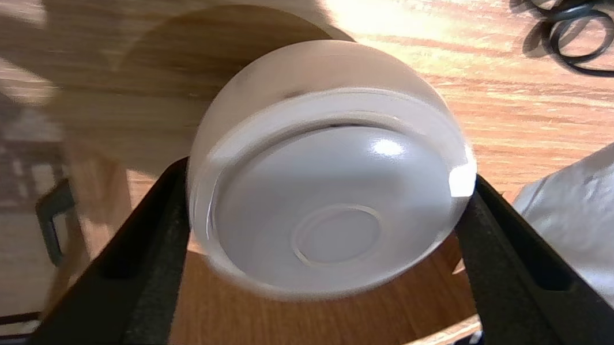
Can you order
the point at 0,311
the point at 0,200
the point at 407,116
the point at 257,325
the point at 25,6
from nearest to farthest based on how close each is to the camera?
the point at 407,116 < the point at 25,6 < the point at 257,325 < the point at 0,200 < the point at 0,311

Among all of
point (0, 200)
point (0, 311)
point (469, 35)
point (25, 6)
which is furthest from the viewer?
point (0, 311)

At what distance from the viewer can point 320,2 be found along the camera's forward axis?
127 mm

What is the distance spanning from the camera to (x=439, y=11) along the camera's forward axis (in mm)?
136

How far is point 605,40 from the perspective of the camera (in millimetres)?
151

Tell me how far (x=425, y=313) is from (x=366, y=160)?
9.72 inches

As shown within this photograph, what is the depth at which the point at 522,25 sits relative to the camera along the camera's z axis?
0.145 metres

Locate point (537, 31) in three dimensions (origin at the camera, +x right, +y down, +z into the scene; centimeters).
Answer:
(8.7, -5.4, 14.8)

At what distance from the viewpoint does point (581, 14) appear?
135 millimetres

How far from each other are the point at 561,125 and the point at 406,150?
0.436ft

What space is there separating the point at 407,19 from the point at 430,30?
0.010 metres

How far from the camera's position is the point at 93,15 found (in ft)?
0.381

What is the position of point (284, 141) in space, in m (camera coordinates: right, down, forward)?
(-0.005, -0.007, 0.088)

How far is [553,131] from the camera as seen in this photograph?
18.3 centimetres

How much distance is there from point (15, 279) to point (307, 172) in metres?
1.187

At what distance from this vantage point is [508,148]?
185 millimetres

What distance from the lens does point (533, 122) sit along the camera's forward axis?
0.582 feet

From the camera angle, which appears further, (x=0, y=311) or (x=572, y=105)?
(x=0, y=311)

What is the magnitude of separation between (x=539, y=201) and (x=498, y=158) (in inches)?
17.05

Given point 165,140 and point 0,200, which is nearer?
point 165,140

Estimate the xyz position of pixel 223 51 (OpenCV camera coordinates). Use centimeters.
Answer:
(-2.9, -4.2, 13.1)

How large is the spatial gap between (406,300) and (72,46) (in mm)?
285

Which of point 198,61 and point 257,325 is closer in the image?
point 198,61
